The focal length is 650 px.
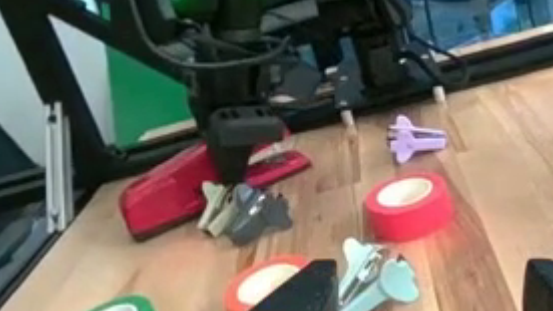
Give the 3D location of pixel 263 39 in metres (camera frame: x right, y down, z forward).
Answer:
(-0.009, -0.100, 0.566)

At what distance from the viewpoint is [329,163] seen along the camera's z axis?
0.655 metres

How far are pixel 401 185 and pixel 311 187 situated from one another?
13.4 cm

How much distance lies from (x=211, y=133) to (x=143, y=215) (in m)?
0.132

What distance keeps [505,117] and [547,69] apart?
138 mm

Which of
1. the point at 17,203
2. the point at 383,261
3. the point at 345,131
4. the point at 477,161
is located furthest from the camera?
the point at 17,203

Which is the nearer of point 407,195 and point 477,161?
point 407,195

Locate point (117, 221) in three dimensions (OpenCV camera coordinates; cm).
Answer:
(-15.9, 6.8, 69.0)

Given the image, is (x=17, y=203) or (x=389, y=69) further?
(x=17, y=203)

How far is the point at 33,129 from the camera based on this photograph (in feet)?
12.574

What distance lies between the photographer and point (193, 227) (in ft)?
2.023

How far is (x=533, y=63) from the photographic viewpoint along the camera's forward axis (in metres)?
0.721

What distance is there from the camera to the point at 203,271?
52.8 cm

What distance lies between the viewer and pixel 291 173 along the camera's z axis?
0.659 metres

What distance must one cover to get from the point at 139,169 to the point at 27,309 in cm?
27.9

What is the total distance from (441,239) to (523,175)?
103 millimetres

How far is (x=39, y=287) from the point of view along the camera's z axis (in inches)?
23.63

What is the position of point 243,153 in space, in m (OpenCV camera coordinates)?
(-0.026, -0.001, 0.565)

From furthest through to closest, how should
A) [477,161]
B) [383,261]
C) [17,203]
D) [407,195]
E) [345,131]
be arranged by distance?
[17,203]
[345,131]
[477,161]
[407,195]
[383,261]

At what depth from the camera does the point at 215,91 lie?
0.560 m

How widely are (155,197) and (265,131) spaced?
0.145 metres

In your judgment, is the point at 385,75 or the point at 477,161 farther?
the point at 385,75

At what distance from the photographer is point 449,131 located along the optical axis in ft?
2.073
